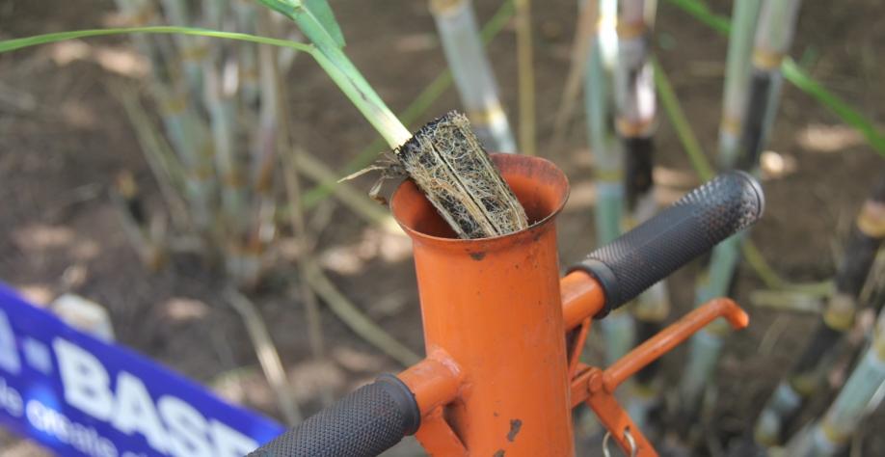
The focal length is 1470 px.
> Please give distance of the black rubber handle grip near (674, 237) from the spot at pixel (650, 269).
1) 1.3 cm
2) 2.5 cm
2
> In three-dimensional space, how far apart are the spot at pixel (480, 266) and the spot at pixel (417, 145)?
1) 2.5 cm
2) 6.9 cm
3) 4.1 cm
2
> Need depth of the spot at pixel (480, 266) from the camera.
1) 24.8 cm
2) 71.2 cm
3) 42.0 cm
2
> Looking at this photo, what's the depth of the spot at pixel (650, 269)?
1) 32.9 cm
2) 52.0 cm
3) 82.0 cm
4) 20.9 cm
3
